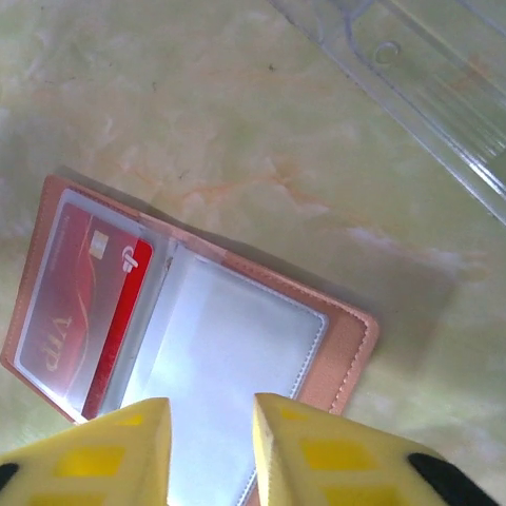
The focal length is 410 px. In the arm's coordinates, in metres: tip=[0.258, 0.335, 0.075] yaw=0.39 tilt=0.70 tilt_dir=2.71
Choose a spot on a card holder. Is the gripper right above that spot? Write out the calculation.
Card holder: pixel (187, 322)
Spot straight below the gripper: (289, 367)
Error right in the picture ≈ -0.040 m
Error up in the picture ≈ 0.014 m
Picture right, in the arm's axes = (cos(yaw), sin(yaw)) = (cos(0.39), sin(0.39)) = (0.925, 0.380)
Picture up, in the arm's axes = (-sin(yaw), cos(yaw)) = (-0.380, 0.925)
Move = error right · picture right + error up · picture up = -0.040 · (0.925, 0.380) + 0.014 · (-0.380, 0.925) = (-0.042, -0.002) m
Goal = tip + move = (0.258, 0.335) + (-0.042, -0.002) = (0.216, 0.333) m
Distance to move = √((-0.042)² + (-0.002)²) = 0.042 m
Lined up (within 0.02 m)? 0.042 ≥ 0.02, so no
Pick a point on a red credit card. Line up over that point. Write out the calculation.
Red credit card: pixel (96, 263)
Spot straight below the gripper: (289, 367)
Error right in the picture ≈ -0.086 m
Error up in the picture ≈ 0.039 m
Picture right, in the arm's axes = (cos(yaw), sin(yaw)) = (cos(0.39), sin(0.39)) = (0.925, 0.380)
Picture up, in the arm's axes = (-sin(yaw), cos(yaw)) = (-0.380, 0.925)
Move = error right · picture right + error up · picture up = -0.086 · (0.925, 0.380) + 0.039 · (-0.380, 0.925) = (-0.094, 0.003) m
Goal = tip + move = (0.258, 0.335) + (-0.094, 0.003) = (0.164, 0.338) m
Distance to move = √((-0.094)² + 0.003²) = 0.094 m
Lined up before moving (within 0.02 m)? 0.094 ≥ 0.02, so no
